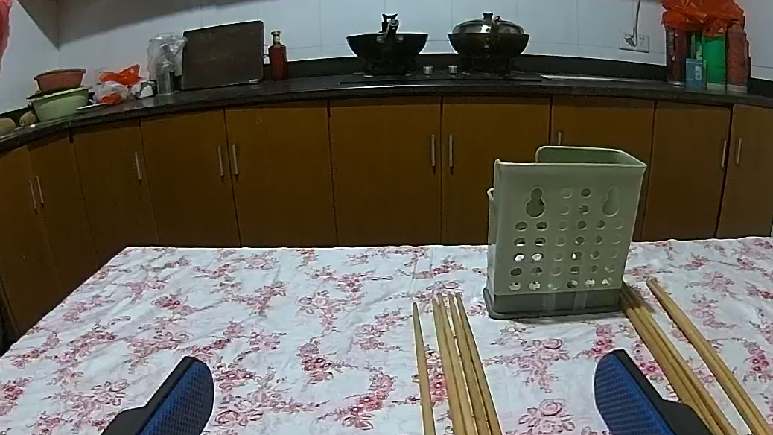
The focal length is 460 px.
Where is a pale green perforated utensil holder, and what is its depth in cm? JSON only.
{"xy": [564, 243], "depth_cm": 37.9}
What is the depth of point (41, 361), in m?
0.310
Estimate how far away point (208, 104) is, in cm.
149.6
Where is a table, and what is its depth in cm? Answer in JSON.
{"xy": [272, 339], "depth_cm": 37.7}
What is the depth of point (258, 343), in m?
0.370
